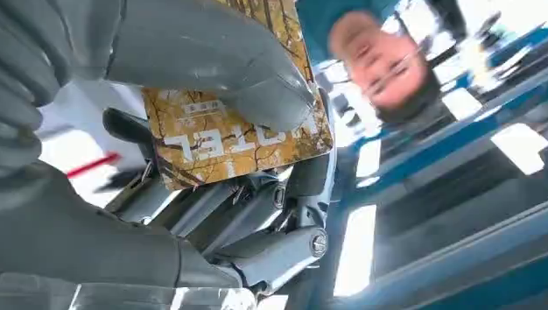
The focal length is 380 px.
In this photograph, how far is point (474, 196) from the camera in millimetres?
3194

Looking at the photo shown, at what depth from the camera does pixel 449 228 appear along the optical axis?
3.128 meters

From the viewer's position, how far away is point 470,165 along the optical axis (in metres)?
3.542

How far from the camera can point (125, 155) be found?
5.440 ft

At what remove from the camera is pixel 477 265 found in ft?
7.749

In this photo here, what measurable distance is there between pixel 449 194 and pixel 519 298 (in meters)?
1.524

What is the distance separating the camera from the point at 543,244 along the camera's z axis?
2.079 metres

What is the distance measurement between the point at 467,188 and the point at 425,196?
43.2cm

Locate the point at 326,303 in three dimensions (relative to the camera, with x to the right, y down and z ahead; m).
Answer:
(0.440, 1.227, 3.104)

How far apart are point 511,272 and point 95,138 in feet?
7.210

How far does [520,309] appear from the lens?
2.004 m

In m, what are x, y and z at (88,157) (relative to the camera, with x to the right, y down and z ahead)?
(-0.797, 0.009, 1.686)

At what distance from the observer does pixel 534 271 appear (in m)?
1.931

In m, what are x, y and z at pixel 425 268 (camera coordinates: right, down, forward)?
(1.018, 0.765, 2.485)

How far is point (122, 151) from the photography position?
5.437 feet
